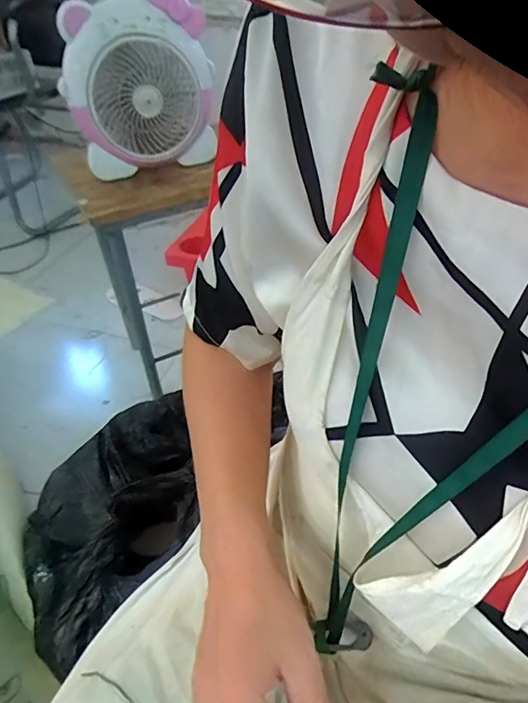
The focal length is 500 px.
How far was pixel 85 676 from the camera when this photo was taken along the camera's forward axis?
0.396 metres

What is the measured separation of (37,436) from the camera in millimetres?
1210

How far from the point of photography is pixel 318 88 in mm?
234

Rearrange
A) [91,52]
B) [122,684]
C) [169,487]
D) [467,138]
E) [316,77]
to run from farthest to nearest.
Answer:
[91,52], [169,487], [122,684], [316,77], [467,138]

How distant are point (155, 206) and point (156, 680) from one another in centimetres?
74.0

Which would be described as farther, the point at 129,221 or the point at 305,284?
the point at 129,221

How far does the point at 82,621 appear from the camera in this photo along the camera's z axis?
2.069 ft

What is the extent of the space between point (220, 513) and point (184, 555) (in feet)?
0.635

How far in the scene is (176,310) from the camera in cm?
141.8

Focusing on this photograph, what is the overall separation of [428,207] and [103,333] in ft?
4.347

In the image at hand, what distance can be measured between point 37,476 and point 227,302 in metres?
0.897

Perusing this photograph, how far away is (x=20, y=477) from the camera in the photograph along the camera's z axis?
107.4 centimetres

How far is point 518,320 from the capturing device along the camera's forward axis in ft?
0.630

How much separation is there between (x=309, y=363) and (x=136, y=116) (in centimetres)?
76.7

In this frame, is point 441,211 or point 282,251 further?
point 282,251

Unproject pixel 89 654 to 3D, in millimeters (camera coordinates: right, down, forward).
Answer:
(-151, 264, 439)

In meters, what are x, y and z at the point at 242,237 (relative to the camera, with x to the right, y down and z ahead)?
(-0.013, -0.069, 0.304)

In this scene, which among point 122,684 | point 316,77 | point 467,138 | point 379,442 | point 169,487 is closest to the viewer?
point 467,138

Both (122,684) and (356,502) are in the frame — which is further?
(122,684)

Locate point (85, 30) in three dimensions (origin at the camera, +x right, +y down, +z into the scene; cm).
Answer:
(-29.7, -53.4, 84.2)

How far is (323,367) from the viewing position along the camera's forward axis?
270 millimetres

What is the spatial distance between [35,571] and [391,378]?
74.3 centimetres

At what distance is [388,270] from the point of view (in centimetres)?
22.3
